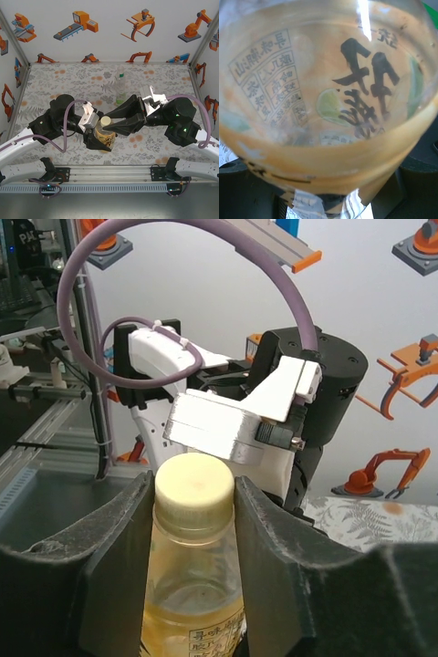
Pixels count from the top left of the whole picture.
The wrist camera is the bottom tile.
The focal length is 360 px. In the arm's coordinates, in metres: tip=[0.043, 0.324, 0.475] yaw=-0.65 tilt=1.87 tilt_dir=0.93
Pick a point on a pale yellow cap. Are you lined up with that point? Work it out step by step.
Pale yellow cap: pixel (194, 484)
Going straight down, the gripper lands at: (193, 482)
Error right in the image: about 0.001 m
Error up in the image: about -0.014 m
Image right, in the arm's axes = (cos(yaw), sin(yaw)) = (cos(-0.65), sin(-0.65)) = (0.796, -0.605)
Image up, in the arm's axes = (-sin(yaw), cos(yaw)) = (0.605, 0.796)
Move = error right * image right + error up * image up = 0.001 * (0.796, -0.605) + (-0.014) * (0.605, 0.796) = (-0.008, -0.012) m
Goal = tip + move = (0.043, 0.324) + (-0.008, -0.012) = (0.035, 0.312) m
Length of the move = sqrt((-0.008)^2 + (-0.012)^2) = 0.014 m
Lined up (within 0.02 m)? 0.014 < 0.02, so yes
